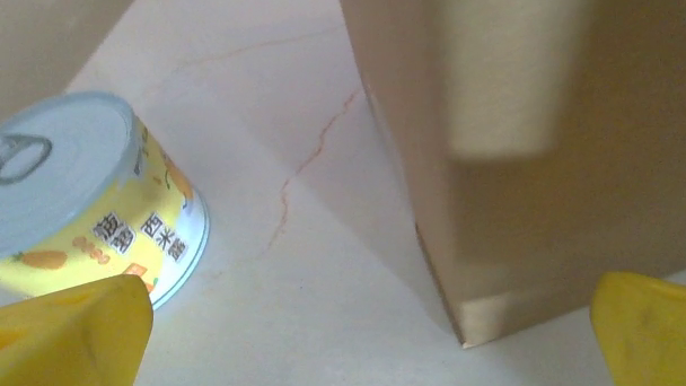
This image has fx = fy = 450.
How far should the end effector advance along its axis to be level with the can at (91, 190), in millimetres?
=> 51 mm
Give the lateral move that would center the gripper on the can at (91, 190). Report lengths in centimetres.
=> left: 9.0 cm
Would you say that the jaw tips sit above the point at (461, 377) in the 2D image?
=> yes
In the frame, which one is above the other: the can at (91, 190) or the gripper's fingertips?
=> the can at (91, 190)
